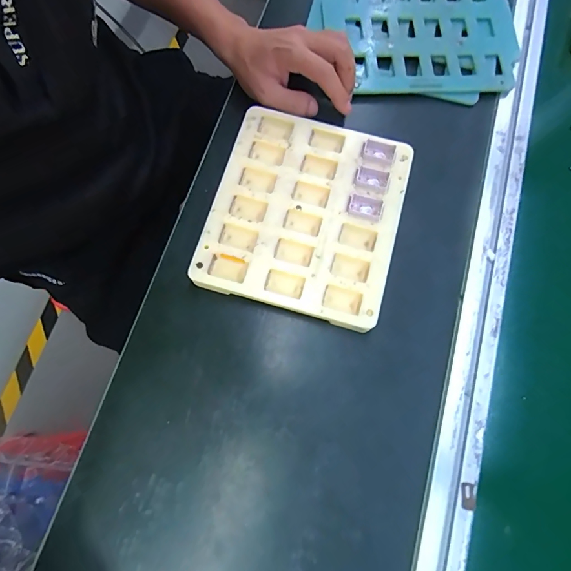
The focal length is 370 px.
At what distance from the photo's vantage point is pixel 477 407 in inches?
13.44

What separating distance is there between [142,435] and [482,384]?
311 millimetres

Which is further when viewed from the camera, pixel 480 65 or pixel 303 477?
pixel 480 65

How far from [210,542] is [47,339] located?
97.9cm

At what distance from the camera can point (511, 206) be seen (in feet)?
1.312

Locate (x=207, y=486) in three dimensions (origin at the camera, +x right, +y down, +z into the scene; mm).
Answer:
(-67, 172, 319)

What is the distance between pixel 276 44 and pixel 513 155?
283 mm

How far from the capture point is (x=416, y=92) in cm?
42.6

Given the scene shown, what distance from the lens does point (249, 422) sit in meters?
0.335

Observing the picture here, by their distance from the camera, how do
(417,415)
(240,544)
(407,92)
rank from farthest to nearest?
(407,92)
(417,415)
(240,544)

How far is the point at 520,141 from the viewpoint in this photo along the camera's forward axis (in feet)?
1.363

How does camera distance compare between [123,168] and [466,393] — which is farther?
[123,168]

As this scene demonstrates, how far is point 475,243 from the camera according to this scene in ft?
1.261

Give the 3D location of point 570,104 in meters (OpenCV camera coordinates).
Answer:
(0.424, -0.269, 0.554)

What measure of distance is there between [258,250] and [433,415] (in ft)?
0.728

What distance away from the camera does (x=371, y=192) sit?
14.52 inches

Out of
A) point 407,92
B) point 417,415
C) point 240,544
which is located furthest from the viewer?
point 407,92

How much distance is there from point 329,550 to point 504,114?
0.490 m

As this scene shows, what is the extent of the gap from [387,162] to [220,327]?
0.234m

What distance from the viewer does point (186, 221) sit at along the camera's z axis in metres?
0.384

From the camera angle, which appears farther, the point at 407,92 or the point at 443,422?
the point at 407,92

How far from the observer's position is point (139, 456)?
1.057ft

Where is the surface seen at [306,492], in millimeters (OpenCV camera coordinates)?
(18, 179, 322)
